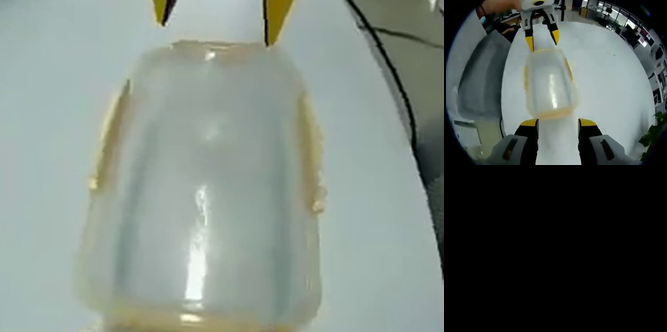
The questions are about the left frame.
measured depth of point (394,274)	21.6 cm
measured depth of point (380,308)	20.2 cm
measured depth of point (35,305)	18.8 cm
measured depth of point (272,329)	19.2 cm
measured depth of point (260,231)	23.1 cm
